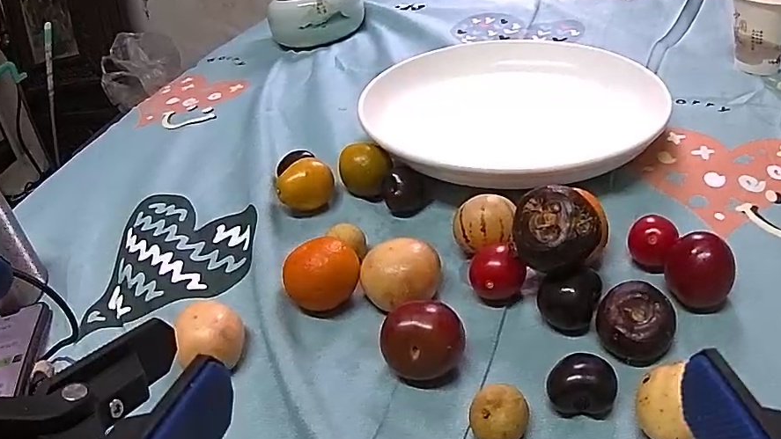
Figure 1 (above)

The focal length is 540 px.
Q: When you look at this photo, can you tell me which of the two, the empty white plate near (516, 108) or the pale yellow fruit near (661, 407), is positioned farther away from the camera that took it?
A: The empty white plate.
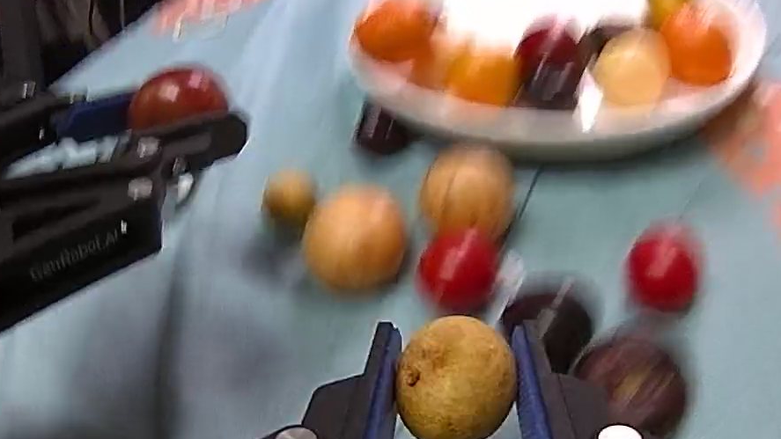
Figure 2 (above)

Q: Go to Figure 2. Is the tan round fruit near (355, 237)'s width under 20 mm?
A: No.
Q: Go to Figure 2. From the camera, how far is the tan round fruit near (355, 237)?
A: 211 mm.
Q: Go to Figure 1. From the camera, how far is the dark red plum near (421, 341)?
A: 242 mm.
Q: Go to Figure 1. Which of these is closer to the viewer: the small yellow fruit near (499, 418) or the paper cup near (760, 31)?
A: The small yellow fruit.
